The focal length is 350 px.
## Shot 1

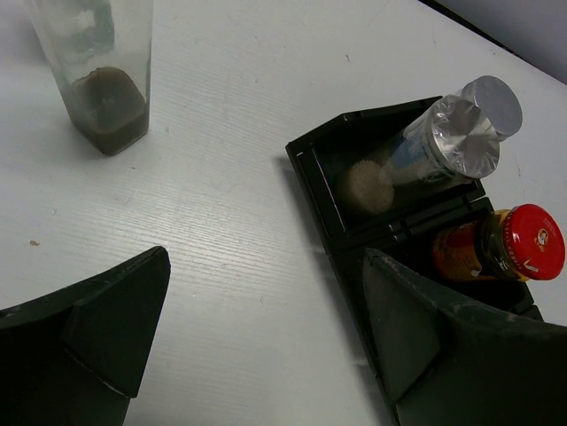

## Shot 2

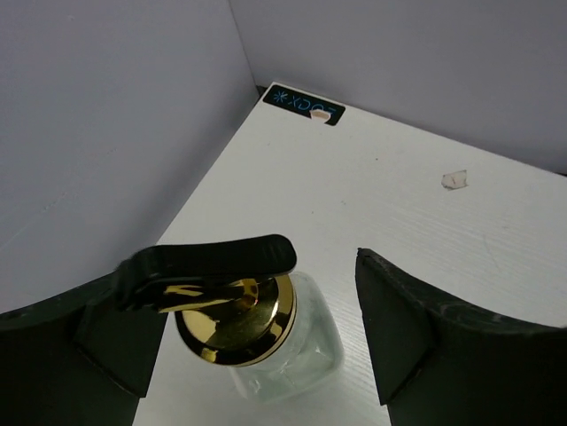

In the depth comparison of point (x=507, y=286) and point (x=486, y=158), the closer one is point (x=507, y=286).
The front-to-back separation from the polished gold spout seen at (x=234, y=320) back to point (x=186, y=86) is 12.0 inches.
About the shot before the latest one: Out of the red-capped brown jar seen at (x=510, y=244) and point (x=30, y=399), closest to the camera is point (x=30, y=399).
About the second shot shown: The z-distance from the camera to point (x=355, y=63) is 15.6 inches.
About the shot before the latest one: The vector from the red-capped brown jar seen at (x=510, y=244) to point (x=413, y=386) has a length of 9.8 inches.
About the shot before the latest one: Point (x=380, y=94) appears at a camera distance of 18.0 inches.
